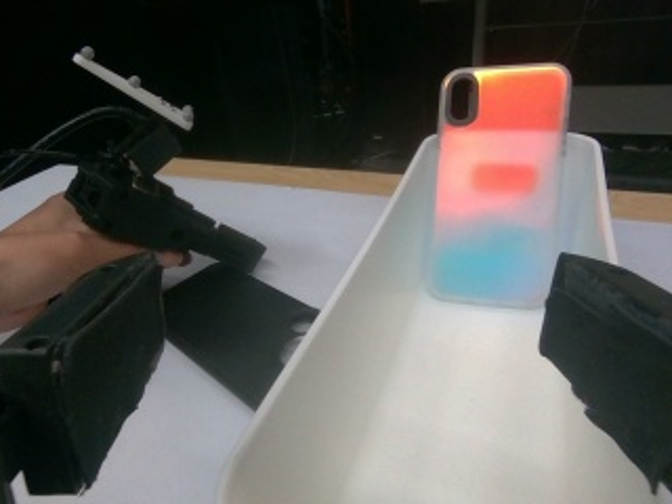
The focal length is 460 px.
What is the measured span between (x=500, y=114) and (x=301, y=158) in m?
1.44

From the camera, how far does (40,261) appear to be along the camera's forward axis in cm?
25.1

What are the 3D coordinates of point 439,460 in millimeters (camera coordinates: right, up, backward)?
(47, -96, -212)

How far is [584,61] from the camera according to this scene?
63.22 inches

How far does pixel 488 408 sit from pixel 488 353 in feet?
0.13

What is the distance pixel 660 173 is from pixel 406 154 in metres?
0.94

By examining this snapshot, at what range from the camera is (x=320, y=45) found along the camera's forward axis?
1960 millimetres

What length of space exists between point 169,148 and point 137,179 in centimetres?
2.8

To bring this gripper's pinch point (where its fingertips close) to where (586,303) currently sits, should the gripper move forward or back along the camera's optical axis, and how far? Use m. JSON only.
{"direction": "back", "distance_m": 0.029}

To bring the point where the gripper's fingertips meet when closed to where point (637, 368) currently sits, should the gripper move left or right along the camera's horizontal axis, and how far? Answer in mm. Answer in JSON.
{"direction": "right", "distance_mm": 45}

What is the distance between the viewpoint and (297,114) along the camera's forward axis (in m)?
1.57

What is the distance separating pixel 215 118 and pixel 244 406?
1.48 m

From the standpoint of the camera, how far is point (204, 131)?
62.65 inches

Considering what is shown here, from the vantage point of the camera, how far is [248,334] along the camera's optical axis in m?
0.28

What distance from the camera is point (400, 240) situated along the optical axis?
24.5 centimetres

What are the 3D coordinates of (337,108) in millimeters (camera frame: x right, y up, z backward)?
(1, 610, -1939)

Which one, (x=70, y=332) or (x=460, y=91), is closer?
(x=70, y=332)

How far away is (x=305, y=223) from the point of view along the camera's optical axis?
1.373ft

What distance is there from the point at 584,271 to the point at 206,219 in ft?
0.90

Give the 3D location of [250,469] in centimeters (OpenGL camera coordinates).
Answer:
(-2.3, -5.9, -12.3)

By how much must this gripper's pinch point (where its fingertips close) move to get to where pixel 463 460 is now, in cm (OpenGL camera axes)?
(5.6, -8.9, -9.9)

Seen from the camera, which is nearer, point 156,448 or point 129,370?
point 129,370

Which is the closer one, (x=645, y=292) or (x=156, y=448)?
(x=645, y=292)

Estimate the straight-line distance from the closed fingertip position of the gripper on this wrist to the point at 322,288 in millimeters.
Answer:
222

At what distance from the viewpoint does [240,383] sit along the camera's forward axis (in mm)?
251

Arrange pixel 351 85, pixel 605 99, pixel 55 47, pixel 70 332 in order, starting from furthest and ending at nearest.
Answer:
pixel 351 85
pixel 605 99
pixel 55 47
pixel 70 332

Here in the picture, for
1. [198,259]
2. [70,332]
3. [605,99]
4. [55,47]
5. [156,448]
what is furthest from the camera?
[605,99]
